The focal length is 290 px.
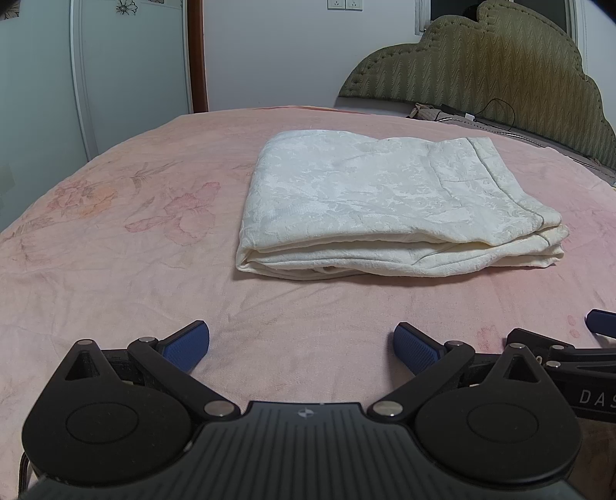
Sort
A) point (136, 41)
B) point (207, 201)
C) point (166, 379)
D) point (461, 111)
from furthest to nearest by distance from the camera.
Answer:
point (461, 111) → point (136, 41) → point (207, 201) → point (166, 379)

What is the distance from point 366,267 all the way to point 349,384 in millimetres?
60

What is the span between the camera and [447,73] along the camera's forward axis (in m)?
1.061

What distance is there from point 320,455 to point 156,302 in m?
0.129

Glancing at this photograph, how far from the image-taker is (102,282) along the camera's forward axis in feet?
0.514

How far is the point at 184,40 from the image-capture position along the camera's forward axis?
3.458ft

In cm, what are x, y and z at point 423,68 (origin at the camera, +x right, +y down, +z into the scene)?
(57.9, -92.1, 107.4)

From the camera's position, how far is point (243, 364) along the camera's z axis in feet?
0.369

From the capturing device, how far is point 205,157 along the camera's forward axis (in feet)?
1.136

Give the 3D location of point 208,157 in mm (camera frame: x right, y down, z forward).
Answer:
(-127, -132, 347)

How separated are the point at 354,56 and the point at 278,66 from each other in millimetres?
385

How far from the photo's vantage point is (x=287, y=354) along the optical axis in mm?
118

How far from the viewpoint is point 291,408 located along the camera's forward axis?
6.0 centimetres

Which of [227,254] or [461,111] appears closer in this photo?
[227,254]

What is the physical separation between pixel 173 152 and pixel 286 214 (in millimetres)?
330

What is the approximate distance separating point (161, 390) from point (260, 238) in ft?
0.279

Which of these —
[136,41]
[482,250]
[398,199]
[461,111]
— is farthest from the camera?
[461,111]

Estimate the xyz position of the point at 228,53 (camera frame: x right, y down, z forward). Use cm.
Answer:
(-39.9, -107.3, 117.8)

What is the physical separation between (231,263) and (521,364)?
5.94 inches

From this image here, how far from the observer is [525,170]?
1.268ft

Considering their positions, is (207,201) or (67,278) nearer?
(67,278)

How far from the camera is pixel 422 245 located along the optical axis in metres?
0.148

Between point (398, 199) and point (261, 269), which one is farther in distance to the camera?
point (398, 199)
